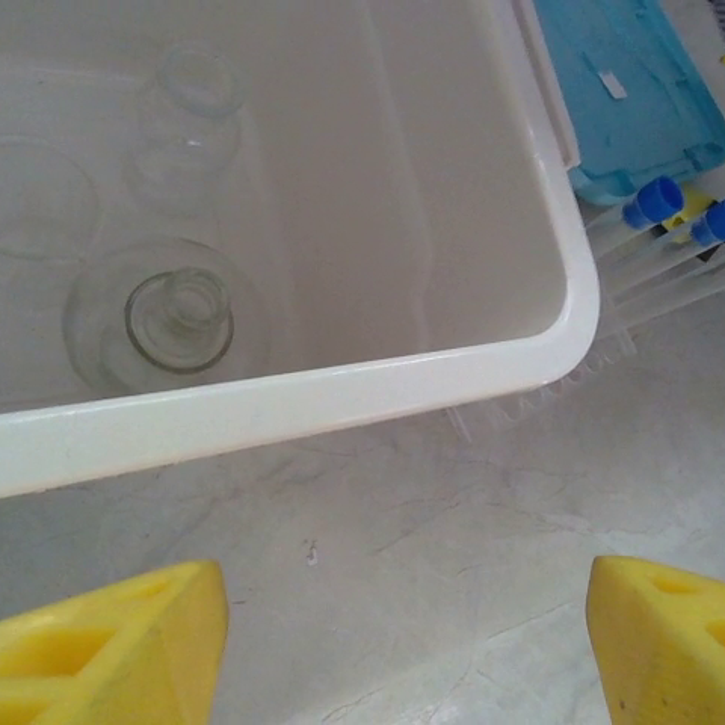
[INFO] claw alignment to the tub at pixel x=381, y=385: left: 0.2 in, up: 0.4 in
